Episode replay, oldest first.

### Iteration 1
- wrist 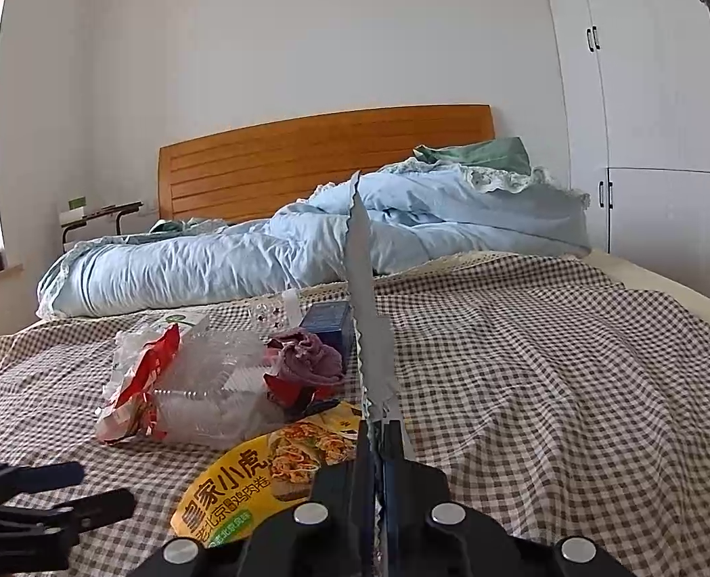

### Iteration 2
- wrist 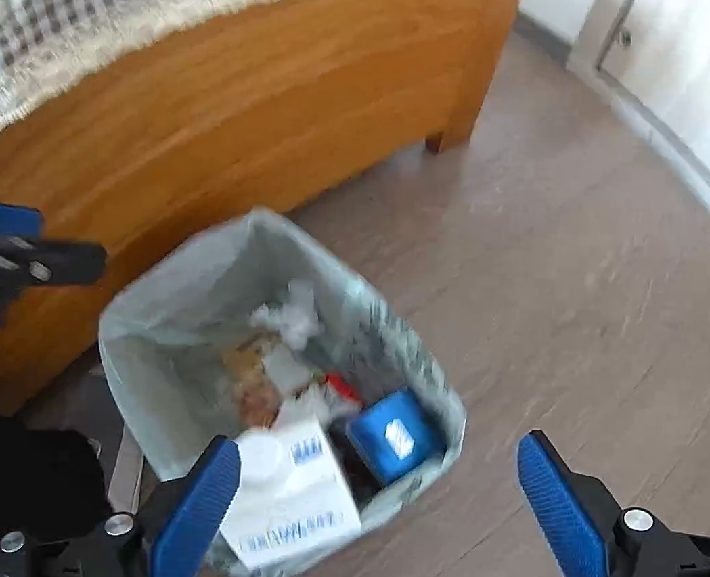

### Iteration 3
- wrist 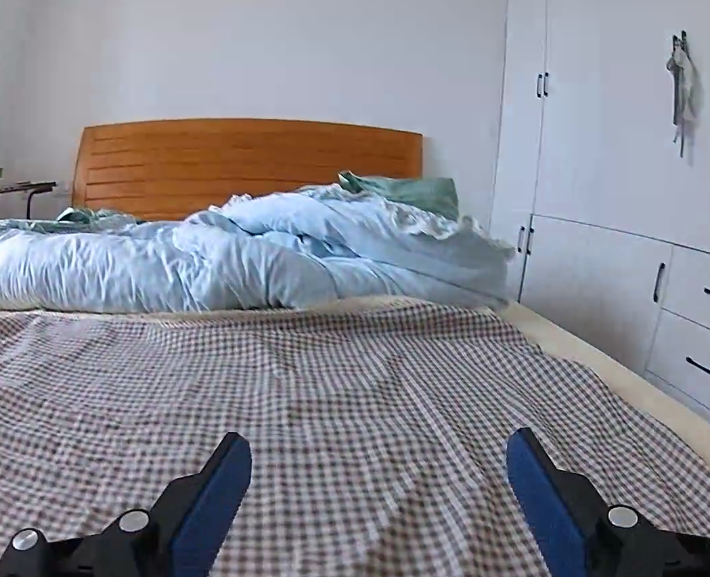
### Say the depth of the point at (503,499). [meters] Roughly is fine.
0.3

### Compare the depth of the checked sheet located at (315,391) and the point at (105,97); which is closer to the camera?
checked sheet located at (315,391)

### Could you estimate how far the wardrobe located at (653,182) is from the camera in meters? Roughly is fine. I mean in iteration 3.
1.0

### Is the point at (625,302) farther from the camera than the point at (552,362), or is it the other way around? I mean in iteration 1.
point at (625,302)

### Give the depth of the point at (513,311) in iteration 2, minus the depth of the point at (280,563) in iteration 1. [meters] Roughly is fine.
0.5

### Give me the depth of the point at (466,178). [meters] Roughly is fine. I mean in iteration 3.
2.1

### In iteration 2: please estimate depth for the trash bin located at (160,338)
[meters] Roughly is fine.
0.4

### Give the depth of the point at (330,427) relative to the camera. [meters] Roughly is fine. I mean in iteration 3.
0.5

